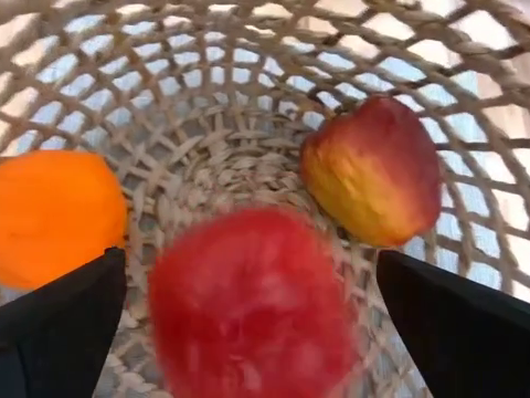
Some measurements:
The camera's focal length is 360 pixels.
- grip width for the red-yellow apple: 7.2 centimetres
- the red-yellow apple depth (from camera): 19.1 centimetres
